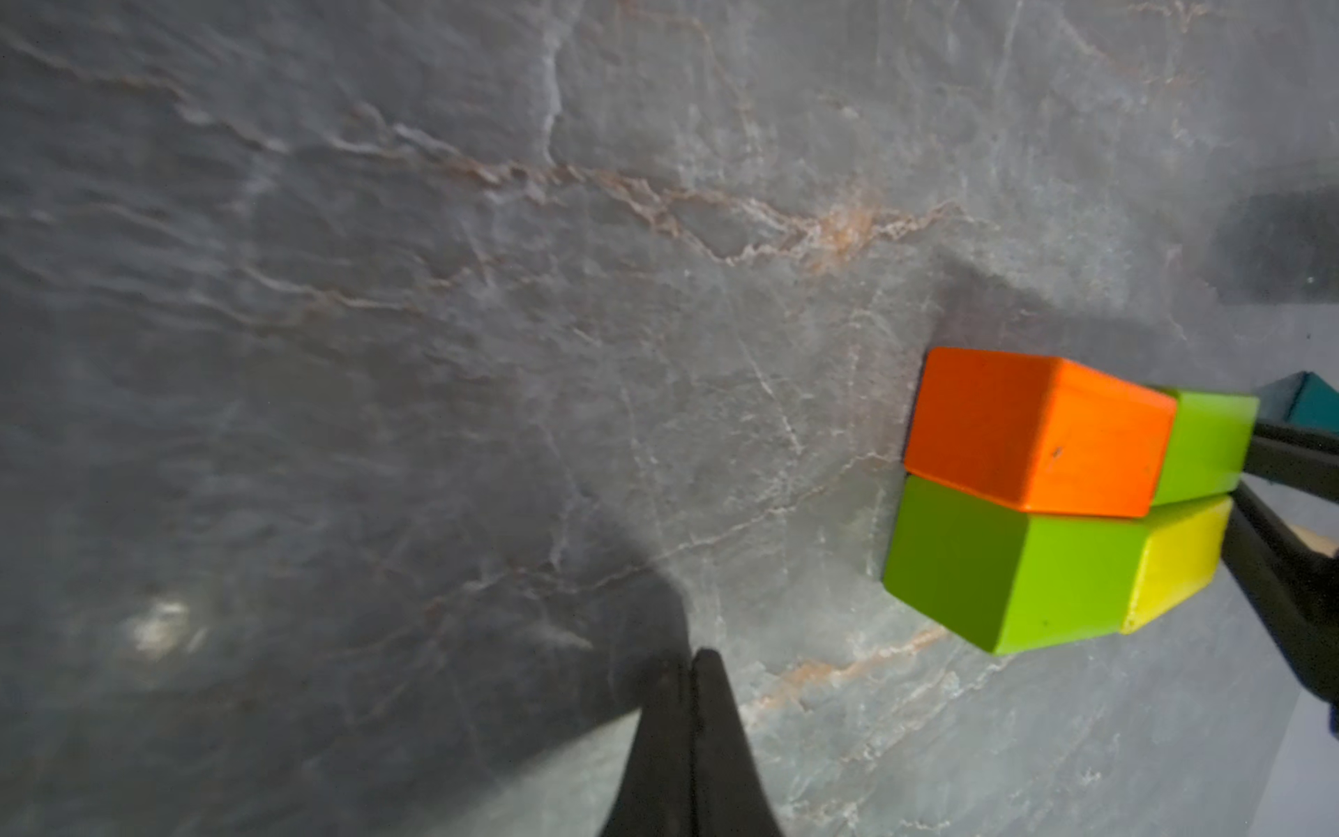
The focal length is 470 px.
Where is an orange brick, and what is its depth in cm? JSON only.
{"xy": [1039, 434], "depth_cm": 9.3}
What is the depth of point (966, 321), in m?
0.12
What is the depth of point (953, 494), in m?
0.11
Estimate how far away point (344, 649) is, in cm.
7.0
